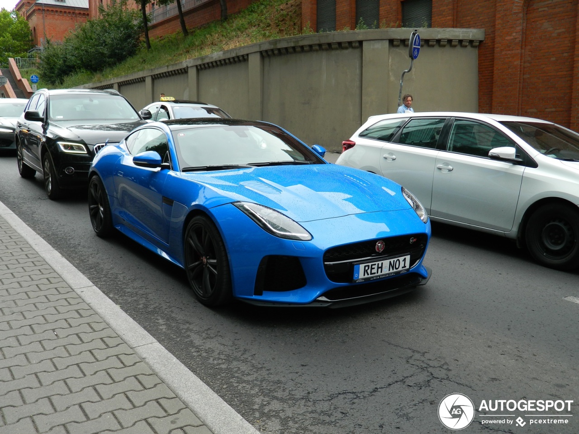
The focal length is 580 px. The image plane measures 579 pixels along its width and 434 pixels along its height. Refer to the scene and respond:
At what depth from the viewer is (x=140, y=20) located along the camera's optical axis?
4300 centimetres

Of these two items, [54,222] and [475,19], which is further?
[475,19]

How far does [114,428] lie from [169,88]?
28517mm

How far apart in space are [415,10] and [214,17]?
19.5 m

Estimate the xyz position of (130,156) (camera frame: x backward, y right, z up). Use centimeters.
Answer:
(-630, -174, 67)

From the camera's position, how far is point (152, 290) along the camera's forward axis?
5129mm

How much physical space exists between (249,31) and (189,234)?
2456 centimetres

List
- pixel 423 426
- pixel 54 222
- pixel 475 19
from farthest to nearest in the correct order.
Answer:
1. pixel 475 19
2. pixel 54 222
3. pixel 423 426

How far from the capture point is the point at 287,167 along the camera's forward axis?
5359 millimetres

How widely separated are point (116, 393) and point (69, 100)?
28.6 ft

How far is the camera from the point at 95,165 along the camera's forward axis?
278 inches

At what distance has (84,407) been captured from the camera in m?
3.00

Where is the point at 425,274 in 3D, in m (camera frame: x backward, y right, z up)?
(-4.67, 1.10, -0.47)

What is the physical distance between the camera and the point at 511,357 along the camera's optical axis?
3713 millimetres

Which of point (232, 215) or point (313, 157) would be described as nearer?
point (232, 215)

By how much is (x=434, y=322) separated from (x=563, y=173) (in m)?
2.66

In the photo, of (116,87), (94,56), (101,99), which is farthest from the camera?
(94,56)

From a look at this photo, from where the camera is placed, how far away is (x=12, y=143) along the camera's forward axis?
16547 mm

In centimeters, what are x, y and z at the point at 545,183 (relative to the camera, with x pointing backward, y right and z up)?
(-597, 265, 34)

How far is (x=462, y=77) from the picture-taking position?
58.6 ft

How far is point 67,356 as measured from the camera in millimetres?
3592

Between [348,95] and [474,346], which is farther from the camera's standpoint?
[348,95]

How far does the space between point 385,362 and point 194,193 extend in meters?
2.08
